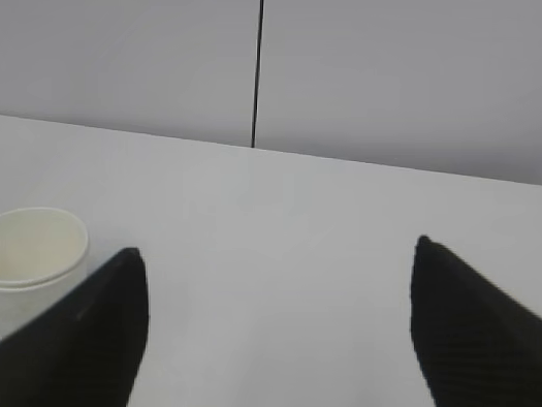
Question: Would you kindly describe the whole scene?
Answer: Two dark gripper fingers reach in from the lower corners over a plain white surface. A rounded, off-white object is partly visible at the left edge. Behind the surface is a plain grey backdrop with a thin dark vertical line.

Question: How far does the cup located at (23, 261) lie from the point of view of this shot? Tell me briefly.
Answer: The depth is 362 mm.

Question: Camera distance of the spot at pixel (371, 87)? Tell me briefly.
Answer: Its depth is about 582 mm.

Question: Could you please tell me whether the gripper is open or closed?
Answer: Open

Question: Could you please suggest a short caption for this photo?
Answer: Gripper above a nearly bare white surface

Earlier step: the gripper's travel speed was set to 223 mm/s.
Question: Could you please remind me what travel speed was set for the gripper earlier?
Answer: The travel speed was set to 223 mm/s.

